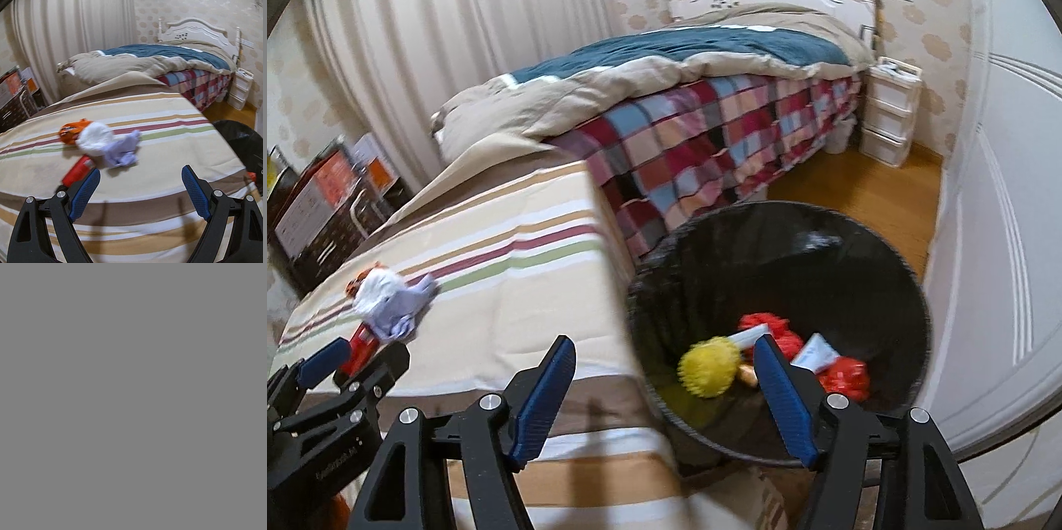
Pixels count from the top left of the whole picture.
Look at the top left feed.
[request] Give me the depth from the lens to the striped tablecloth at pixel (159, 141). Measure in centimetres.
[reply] 18.7
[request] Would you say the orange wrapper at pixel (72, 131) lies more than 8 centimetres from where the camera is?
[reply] yep
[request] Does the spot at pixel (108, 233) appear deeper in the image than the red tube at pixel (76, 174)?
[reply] nope
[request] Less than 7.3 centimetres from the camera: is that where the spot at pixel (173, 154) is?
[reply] nope
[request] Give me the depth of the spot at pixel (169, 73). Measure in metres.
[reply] 0.478
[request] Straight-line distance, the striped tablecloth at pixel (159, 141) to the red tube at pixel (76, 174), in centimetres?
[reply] 12.8
